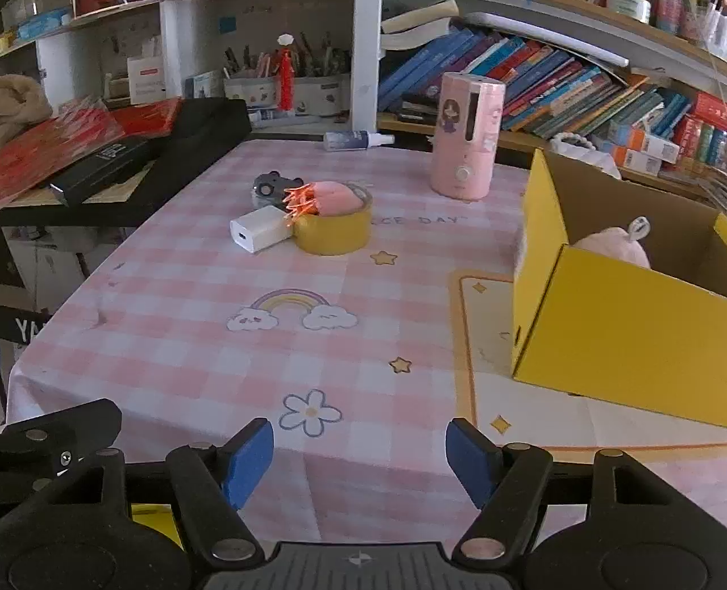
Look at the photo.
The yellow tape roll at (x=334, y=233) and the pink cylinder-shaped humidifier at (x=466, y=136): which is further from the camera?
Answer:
The pink cylinder-shaped humidifier is farther.
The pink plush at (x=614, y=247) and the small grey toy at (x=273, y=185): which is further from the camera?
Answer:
The small grey toy is farther.
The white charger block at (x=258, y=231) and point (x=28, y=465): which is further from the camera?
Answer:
The white charger block at (x=258, y=231) is farther.
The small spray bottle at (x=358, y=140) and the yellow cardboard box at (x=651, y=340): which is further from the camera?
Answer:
The small spray bottle is farther.
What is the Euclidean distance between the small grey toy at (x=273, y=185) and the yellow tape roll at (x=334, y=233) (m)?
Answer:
Straight line: 0.099m.
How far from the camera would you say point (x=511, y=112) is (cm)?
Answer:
Close to 71.6cm.
